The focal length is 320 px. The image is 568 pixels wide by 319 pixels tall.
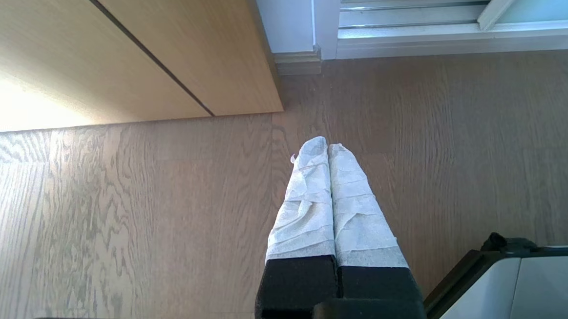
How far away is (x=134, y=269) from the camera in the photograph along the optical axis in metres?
0.685

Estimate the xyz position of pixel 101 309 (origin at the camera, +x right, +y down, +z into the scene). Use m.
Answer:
(-0.389, 0.321, 0.686)

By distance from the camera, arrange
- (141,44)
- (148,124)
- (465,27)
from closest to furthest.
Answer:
1. (141,44)
2. (465,27)
3. (148,124)

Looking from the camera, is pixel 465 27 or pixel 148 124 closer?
pixel 465 27

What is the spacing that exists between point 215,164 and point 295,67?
281 mm

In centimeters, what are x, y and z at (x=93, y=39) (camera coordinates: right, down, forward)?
(-24.3, -15.4, 41.6)

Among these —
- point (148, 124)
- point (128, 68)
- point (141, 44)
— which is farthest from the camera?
point (148, 124)

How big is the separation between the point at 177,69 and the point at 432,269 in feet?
1.997

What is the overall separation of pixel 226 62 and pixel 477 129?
549 millimetres

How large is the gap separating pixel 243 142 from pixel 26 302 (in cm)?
58.7

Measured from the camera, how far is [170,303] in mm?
672

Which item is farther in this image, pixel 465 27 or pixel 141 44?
pixel 465 27

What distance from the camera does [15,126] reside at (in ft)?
2.397

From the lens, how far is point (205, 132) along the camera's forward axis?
731 mm

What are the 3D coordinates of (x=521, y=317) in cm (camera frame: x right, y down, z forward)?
(29.7, 19.9, 38.7)

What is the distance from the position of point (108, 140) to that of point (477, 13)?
84.8 centimetres

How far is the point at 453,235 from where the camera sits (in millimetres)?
647

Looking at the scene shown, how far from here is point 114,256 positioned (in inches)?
27.31

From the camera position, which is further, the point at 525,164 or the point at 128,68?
the point at 525,164

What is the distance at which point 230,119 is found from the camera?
0.734 metres

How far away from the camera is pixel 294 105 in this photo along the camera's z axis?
28.70 inches

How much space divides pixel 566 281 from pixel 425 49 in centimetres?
51.0

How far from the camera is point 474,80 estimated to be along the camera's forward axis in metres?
0.702
